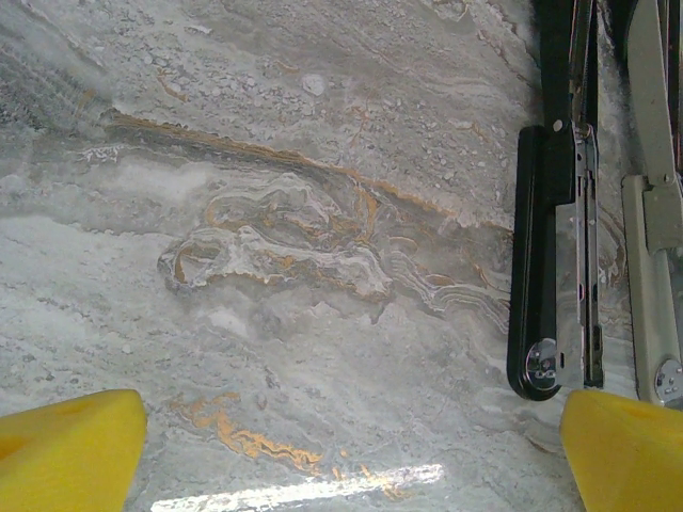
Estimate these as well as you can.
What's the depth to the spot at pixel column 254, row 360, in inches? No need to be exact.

7 inches.

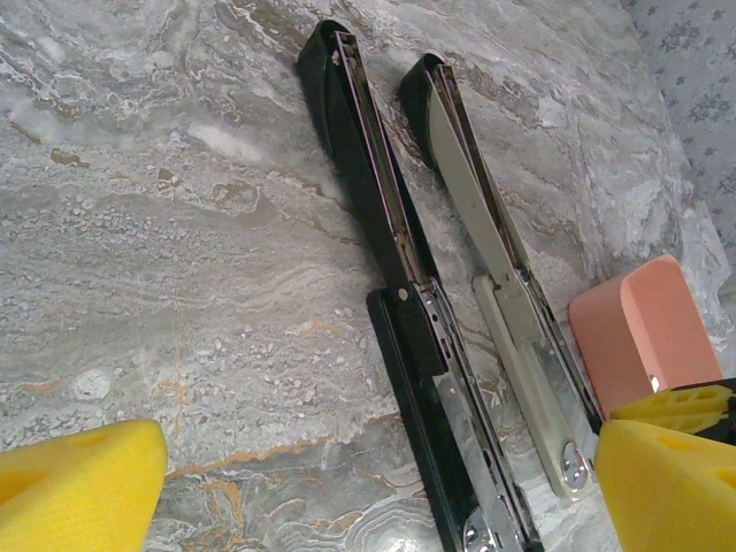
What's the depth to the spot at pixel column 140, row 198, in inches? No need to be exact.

7 inches.

